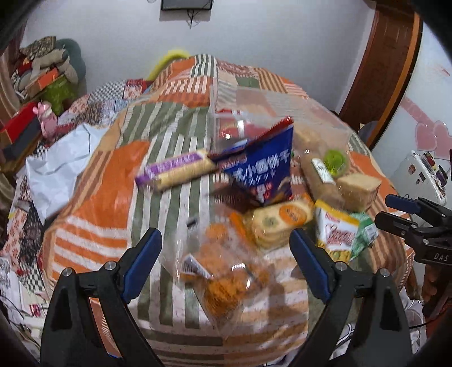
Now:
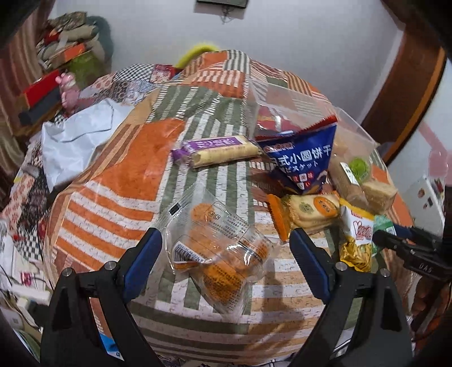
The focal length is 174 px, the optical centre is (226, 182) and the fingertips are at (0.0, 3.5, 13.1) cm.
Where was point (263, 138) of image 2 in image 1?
[214, 156]
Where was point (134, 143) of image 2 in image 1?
[106, 170]
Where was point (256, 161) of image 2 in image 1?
[220, 173]
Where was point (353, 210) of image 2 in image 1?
[328, 211]
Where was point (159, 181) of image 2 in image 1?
[128, 209]
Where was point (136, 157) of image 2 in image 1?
[108, 186]
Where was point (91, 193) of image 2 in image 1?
[72, 228]
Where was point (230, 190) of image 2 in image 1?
[192, 210]
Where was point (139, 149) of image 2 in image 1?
[111, 176]
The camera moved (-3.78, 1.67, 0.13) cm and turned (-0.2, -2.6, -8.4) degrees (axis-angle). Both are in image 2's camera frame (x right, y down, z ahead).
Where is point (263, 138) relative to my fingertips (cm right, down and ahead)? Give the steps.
Match in image 1: (214, 156)
Lens distortion: small
Without the rotation = (214, 156) rotated by (0.2, 2.6, 8.4) degrees = (226, 155)
Disparity in x = 226 − 263 = -37 px
Pixels from centre = 226 − 226 = 0 px
Depth = (focal length × move right − pixels from centre × move ahead) / disparity = (174 × (-3.78) − 0 × 0.13) / (-37) = (-657.72 − 0) / (-37) = -657.72 / (-37) = 17.8 cm
Right of the camera ≈ 3.9 cm
Down from the camera ≈ -4.7 cm
From the fingertips = (right, down, depth) − fingertips = (3.9, -4.7, 17.8) − (0.0, 3.5, 13.1) = (3.9, -8.2, 4.7) cm
Would the fingertips close on that exact spot? no
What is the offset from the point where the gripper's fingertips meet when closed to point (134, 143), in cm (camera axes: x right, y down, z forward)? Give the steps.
Match in image 1: (106, 170)
Lens distortion: too large to triangulate
Depth by eye ≈ 27.2 cm
Right of the camera ≈ -16.4 cm
Down from the camera ≈ -6.9 cm
From the fingertips = (right, down, depth) − fingertips = (-16.4, -6.9, 27.2) − (0.0, 3.5, 13.1) = (-16.4, -10.4, 14.1) cm
Would the fingertips close on that exact spot? no
